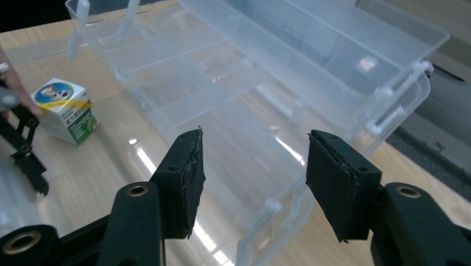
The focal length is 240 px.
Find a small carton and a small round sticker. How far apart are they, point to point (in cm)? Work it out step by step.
Small carton: at (69, 119), depth ≈ 27.4 cm
Small round sticker: at (56, 91), depth ≈ 27.4 cm
Offset across the image ≈ 3.5 cm
Depth offset = 27.4 - 27.4 = 0.0 cm
Distance = sqrt(offset across the image^2 + depth offset^2) = sqrt(3.5^2 + 0.0^2) = 3.5 cm
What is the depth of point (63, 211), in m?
0.26
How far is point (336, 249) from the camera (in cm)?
27.0
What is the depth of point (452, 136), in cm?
132.5
